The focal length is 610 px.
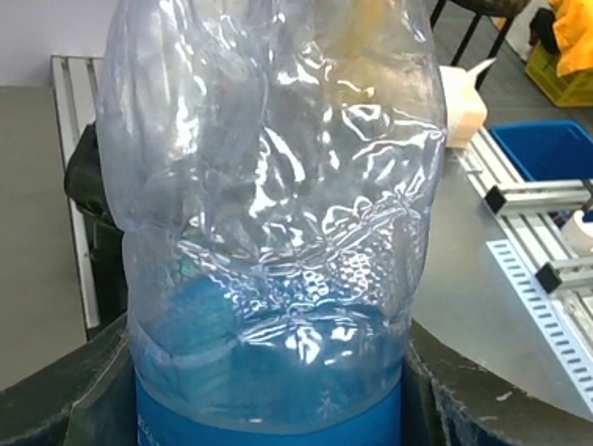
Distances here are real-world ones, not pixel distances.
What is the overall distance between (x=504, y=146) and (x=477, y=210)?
819 millimetres

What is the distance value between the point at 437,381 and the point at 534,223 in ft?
2.502

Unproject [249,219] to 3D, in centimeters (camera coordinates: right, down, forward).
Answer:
(-0.7, 0.0, 8.8)

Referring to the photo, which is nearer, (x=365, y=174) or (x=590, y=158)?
(x=365, y=174)

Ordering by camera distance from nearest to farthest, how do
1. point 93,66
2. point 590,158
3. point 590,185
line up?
point 93,66
point 590,185
point 590,158

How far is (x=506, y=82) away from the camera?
2.807m

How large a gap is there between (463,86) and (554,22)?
213.7cm

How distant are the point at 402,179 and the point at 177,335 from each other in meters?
0.042

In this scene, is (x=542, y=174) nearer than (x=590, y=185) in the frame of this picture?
No

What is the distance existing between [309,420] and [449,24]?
2423mm

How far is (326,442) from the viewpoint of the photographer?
89 millimetres

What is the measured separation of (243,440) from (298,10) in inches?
2.48

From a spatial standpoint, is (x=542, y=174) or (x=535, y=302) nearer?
(x=535, y=302)

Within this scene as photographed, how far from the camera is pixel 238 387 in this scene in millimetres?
86

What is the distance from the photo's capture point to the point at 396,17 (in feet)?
0.315

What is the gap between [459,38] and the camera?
7.400 feet

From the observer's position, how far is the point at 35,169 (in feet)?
2.048

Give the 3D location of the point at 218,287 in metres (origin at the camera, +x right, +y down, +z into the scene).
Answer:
(-0.011, 0.009, 0.087)

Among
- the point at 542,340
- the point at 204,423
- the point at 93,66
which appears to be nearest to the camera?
the point at 204,423

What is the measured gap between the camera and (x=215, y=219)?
0.088m

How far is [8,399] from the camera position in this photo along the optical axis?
0.272ft

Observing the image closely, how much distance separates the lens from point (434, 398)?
0.089 meters

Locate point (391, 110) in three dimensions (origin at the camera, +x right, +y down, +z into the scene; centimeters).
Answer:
(1.5, -1.7, 9.6)
